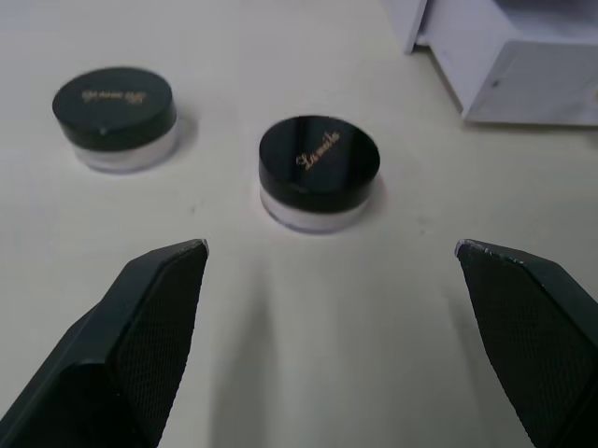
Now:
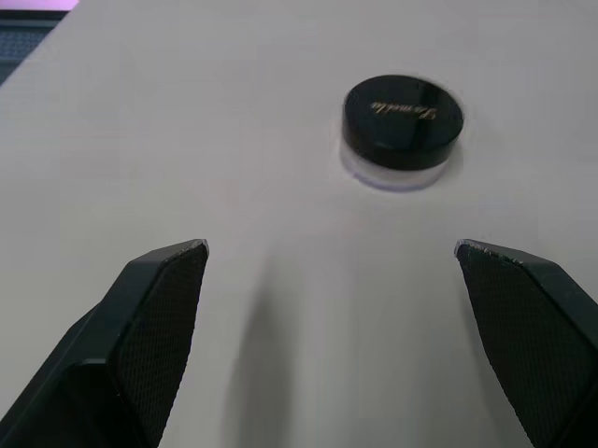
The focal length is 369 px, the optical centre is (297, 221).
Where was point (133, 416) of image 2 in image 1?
on the gripper
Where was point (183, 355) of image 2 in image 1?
on the gripper
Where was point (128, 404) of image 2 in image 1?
on the gripper
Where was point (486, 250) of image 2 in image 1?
on the gripper
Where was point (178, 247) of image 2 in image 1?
on the gripper
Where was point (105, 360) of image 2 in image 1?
on the gripper
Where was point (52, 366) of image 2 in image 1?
on the gripper
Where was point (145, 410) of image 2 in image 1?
on the gripper
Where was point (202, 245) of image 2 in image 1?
on the gripper
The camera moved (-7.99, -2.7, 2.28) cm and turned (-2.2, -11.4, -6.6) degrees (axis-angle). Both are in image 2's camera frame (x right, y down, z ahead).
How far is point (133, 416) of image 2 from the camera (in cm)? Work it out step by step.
Match in image 1: it moves with the camera, so can't triangulate
Estimated depth: about 6.0 cm
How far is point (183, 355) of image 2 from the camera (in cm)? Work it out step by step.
Match in image 1: it moves with the camera, so can't triangulate
Estimated depth: about 8.0 cm
